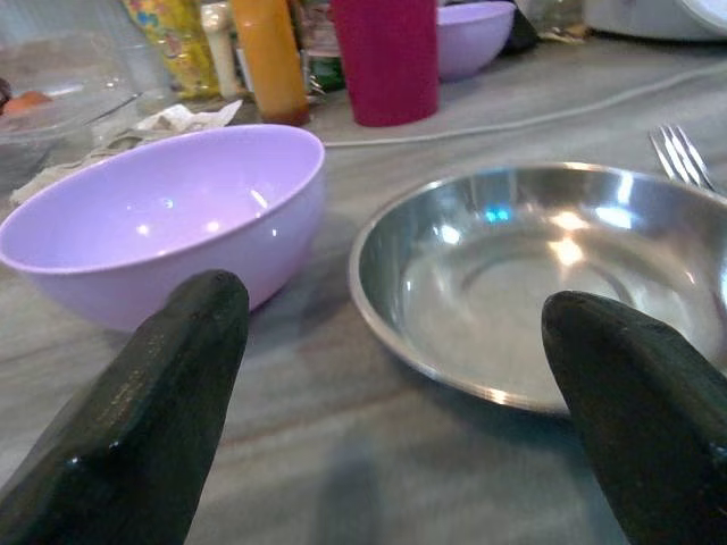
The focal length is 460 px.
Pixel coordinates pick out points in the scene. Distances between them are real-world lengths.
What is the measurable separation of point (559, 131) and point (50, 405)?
358 mm

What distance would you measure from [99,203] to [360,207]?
14.5 centimetres

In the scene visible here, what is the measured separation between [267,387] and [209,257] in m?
0.06

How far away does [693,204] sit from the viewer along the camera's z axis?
190 mm

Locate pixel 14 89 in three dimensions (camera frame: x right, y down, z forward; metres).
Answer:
(-0.407, -0.208, 0.526)

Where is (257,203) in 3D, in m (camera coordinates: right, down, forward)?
(-0.060, -0.036, 0.249)

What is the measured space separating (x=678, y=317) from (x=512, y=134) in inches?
8.81

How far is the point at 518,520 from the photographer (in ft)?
0.41

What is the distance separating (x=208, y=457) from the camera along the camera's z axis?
7.8cm

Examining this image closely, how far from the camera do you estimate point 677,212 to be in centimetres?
19.4

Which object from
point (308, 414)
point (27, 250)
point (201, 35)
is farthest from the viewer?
point (201, 35)

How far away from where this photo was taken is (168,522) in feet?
0.21

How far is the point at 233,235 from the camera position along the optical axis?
0.522ft

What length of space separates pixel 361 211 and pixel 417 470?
0.17 meters

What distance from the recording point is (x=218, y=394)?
8.2cm

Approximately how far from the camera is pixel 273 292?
8.01 inches

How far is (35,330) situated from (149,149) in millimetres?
112

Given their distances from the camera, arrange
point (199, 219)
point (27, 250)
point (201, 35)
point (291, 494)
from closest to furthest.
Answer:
point (291, 494) → point (27, 250) → point (199, 219) → point (201, 35)

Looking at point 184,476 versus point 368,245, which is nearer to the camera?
point 184,476

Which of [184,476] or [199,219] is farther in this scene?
[199,219]

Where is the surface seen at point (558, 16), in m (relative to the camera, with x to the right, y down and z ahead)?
(0.262, -0.350, 0.631)

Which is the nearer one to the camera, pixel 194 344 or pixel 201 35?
pixel 194 344

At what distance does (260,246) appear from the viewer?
0.568 feet
